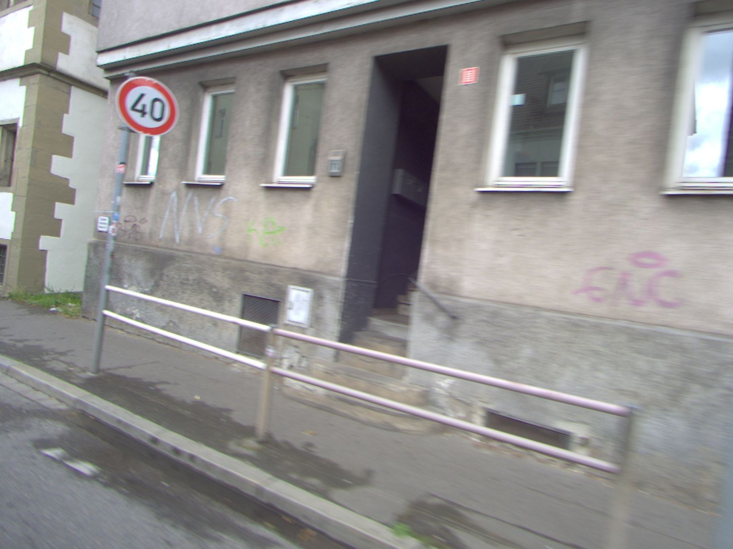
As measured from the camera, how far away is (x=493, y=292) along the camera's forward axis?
4.15 m

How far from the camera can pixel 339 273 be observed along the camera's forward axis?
520cm

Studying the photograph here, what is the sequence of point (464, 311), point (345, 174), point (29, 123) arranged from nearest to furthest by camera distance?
point (464, 311), point (345, 174), point (29, 123)

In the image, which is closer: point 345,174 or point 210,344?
point 345,174

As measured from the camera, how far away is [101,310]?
7.90 metres

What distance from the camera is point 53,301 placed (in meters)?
9.35

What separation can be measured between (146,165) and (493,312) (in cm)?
699

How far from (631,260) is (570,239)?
51 cm

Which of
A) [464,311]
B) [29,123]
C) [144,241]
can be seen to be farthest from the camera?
[29,123]

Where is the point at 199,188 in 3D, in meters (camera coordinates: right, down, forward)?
(-2.38, -1.18, 6.70)

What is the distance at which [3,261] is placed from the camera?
35.0 feet

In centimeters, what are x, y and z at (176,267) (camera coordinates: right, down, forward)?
(-275, -9, 677)

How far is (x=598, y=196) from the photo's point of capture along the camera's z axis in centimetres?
371

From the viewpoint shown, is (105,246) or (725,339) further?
(105,246)

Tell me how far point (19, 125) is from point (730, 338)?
12704 millimetres

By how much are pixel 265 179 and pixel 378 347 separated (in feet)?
8.57

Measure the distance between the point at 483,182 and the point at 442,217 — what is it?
0.51 m

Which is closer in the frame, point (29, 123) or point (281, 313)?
point (281, 313)

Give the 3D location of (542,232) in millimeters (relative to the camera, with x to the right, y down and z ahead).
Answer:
(1568, -359, 3937)

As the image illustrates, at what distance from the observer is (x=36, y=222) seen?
997cm

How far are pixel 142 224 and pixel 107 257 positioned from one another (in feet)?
3.16

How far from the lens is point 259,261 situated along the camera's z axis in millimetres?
5921

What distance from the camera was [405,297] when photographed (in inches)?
269
